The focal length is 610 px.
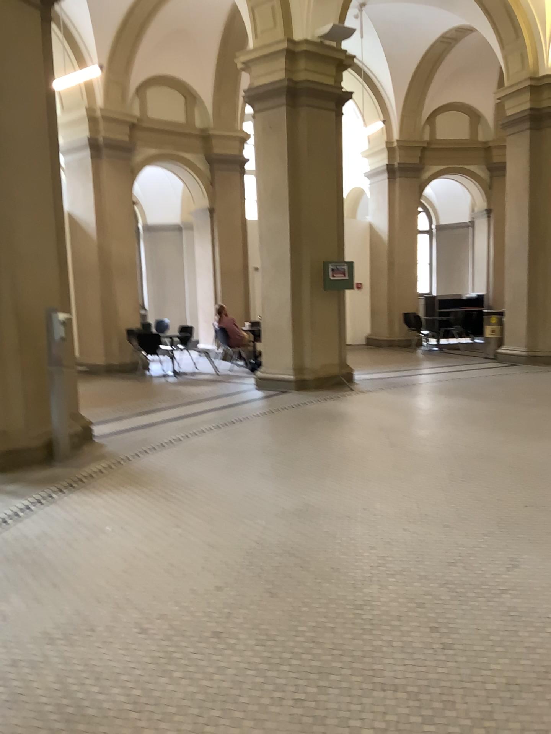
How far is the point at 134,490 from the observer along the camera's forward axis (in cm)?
438

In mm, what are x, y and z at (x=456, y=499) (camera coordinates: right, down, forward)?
(1187, 887, 4039)

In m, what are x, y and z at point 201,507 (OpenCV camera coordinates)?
(-0.50, 0.94, 4.02)

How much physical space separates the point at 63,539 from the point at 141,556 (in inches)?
22.9

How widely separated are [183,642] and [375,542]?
1.31m

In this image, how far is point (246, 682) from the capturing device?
2.23 metres

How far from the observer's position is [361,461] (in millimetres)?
4898

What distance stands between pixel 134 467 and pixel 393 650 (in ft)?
9.80

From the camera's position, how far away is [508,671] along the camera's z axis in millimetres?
2258

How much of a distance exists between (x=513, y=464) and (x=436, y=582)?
207cm

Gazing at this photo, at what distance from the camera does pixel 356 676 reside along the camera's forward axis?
2244 mm

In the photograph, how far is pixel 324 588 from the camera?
2906 mm

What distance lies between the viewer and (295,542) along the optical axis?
11.3 ft

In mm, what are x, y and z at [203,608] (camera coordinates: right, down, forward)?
(-329, 1098, 2758)

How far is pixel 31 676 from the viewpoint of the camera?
2311 millimetres

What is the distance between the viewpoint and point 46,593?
295 centimetres
